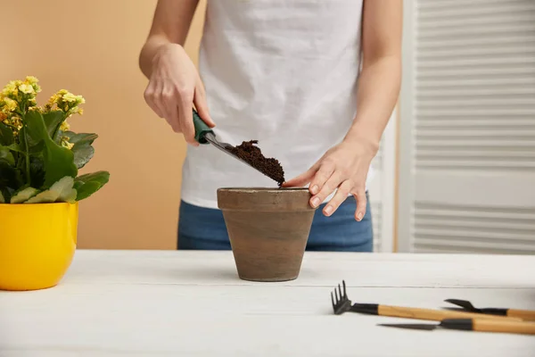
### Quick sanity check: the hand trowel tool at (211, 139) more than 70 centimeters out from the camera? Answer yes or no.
yes

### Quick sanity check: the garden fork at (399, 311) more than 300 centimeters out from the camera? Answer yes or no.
no

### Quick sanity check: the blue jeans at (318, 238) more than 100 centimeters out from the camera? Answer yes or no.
yes

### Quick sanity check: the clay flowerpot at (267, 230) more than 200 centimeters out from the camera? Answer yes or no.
no

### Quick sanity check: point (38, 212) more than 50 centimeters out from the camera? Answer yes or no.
yes

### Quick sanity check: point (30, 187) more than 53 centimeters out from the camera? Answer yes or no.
yes

